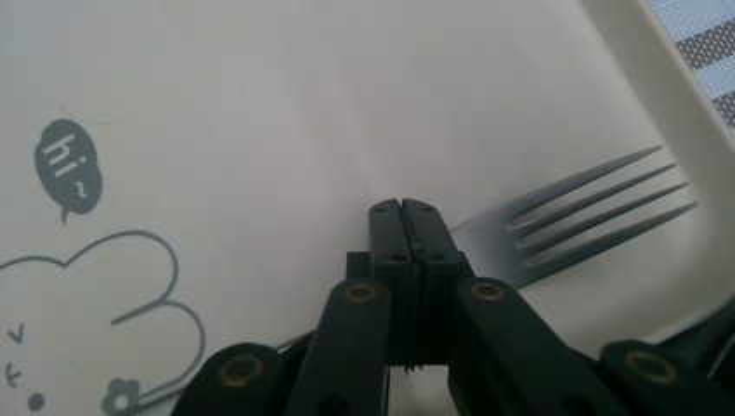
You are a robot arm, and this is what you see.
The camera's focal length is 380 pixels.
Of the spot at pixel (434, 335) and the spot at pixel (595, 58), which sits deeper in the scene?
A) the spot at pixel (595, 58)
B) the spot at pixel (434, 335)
A
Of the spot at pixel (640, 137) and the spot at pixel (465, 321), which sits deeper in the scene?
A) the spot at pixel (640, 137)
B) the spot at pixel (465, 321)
A
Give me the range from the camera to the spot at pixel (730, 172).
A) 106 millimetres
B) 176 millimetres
A
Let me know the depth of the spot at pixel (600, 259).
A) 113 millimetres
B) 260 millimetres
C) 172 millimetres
A
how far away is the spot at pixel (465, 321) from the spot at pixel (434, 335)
13 millimetres
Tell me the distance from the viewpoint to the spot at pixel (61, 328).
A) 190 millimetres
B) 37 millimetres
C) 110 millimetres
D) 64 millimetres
C
